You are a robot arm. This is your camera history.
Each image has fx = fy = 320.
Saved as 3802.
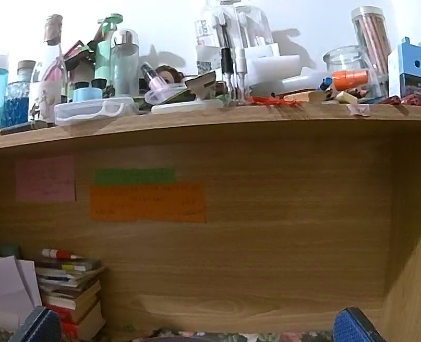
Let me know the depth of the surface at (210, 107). 0.300 m
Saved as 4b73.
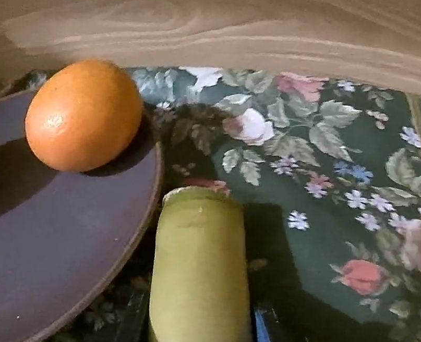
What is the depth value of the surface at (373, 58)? 0.223 m
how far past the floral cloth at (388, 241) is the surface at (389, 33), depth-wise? 0.065 m
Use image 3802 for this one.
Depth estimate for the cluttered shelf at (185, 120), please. 0.299 m
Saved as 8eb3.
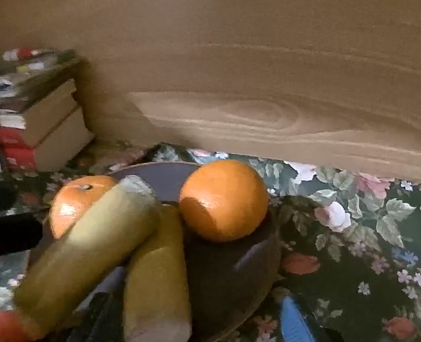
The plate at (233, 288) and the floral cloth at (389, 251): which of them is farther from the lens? The floral cloth
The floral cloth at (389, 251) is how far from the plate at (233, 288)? 0.139 m
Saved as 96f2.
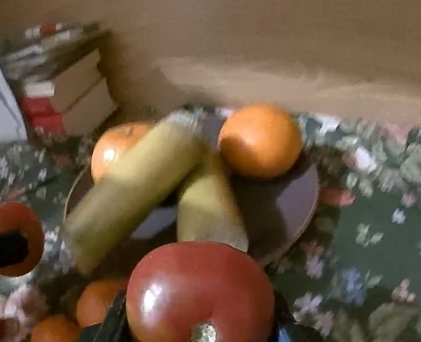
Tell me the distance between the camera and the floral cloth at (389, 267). 0.177 m
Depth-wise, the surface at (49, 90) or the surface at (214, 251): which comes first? The surface at (214, 251)
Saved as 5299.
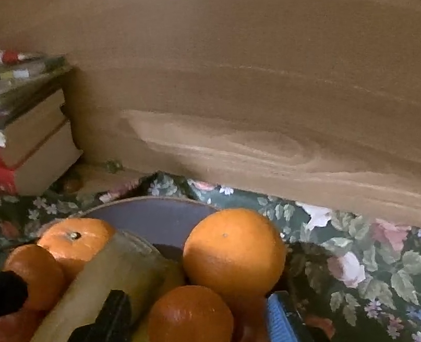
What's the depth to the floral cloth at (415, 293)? 0.212 m
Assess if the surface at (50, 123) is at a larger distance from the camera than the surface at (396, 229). Yes
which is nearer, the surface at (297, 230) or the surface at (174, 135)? The surface at (297, 230)
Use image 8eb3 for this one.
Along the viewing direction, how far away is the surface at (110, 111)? 0.384 m
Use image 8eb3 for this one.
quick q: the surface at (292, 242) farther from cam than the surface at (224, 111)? No
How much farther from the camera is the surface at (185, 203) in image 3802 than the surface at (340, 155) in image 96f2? 0.231 m
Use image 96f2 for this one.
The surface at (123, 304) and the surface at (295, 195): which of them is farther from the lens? The surface at (295, 195)
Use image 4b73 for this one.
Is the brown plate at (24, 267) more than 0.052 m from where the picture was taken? Yes
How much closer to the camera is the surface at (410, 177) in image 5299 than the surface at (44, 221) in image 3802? 0.309 m
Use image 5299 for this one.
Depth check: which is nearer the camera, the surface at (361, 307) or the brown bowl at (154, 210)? The surface at (361, 307)
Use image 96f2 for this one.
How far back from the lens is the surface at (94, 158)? 0.232 m
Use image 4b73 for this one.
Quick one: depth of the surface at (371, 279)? 0.125 m
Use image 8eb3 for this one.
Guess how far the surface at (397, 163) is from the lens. 0.285 m
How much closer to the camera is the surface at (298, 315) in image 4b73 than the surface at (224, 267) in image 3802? 0.394 m
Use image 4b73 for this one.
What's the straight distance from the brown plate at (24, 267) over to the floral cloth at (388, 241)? 0.176 m
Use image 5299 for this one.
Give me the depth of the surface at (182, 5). 0.240 m
